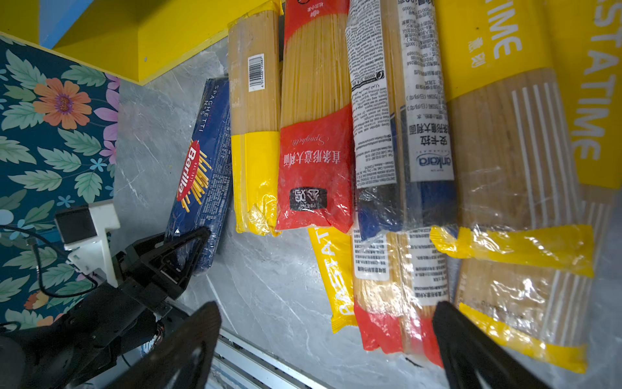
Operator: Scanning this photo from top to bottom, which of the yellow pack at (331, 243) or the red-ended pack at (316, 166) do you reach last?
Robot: The yellow pack
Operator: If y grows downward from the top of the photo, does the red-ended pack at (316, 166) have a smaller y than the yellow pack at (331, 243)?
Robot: Yes
